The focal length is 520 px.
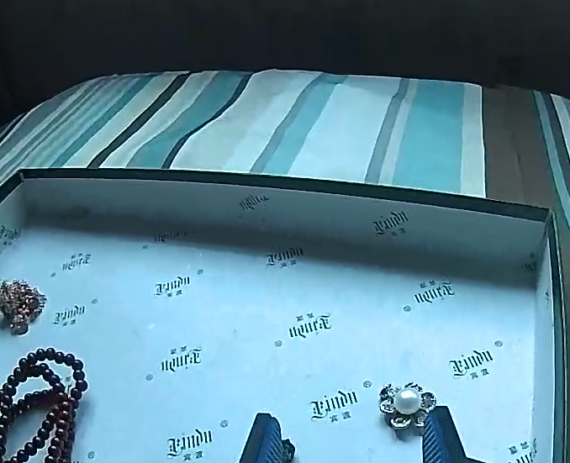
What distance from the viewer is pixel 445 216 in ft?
0.767

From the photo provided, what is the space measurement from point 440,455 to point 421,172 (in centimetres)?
24.6

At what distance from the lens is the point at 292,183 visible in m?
0.256

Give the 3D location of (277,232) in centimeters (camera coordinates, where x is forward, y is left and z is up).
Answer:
(27.2, 0.4, 0.0)

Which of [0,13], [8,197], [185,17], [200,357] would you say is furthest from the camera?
[0,13]

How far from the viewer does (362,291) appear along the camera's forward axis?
237 millimetres

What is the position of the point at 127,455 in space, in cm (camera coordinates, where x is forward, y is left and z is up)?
(18.6, 6.6, -8.7)

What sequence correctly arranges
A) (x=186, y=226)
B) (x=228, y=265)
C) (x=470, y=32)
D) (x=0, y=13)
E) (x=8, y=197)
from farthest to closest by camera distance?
(x=0, y=13) → (x=470, y=32) → (x=8, y=197) → (x=186, y=226) → (x=228, y=265)

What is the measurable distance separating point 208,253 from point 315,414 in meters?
0.115

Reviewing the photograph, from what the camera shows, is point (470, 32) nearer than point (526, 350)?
No

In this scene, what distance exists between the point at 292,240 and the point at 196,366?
0.284ft

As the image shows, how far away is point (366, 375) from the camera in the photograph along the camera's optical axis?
0.200m

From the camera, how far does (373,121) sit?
0.371 m

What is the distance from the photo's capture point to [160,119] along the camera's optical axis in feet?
1.520

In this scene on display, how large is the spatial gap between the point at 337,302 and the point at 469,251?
0.226ft

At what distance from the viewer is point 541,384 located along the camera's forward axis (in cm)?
17.2

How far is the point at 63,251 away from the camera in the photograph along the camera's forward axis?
0.976ft

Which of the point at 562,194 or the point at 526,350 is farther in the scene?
the point at 562,194

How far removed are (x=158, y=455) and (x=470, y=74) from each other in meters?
0.633

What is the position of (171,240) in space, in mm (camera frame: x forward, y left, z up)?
(286, 64, -4)

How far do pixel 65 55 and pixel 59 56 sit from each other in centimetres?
1.7

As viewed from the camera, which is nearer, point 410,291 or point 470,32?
point 410,291

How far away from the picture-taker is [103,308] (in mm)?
253
